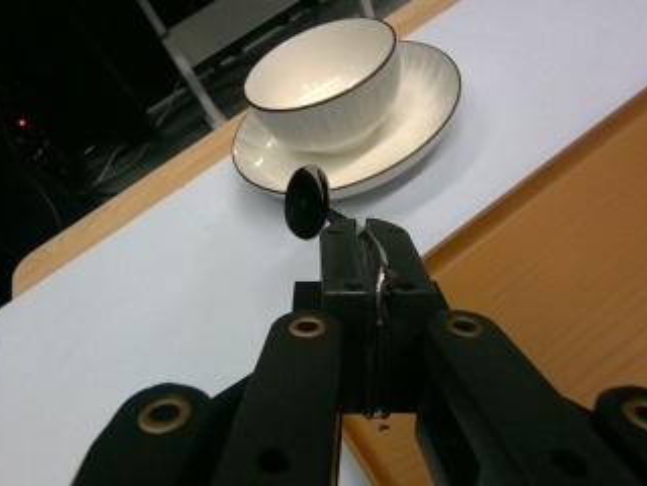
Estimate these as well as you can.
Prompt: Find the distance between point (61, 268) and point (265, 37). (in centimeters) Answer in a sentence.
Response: From point (61, 268) to point (265, 37) it is 194.6 centimetres.

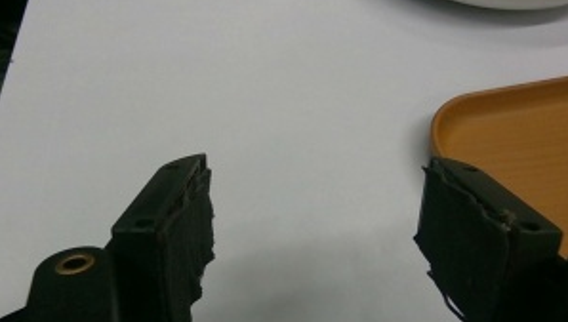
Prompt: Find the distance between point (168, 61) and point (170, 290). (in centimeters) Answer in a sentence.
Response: From point (168, 61) to point (170, 290) it is 19.9 centimetres.

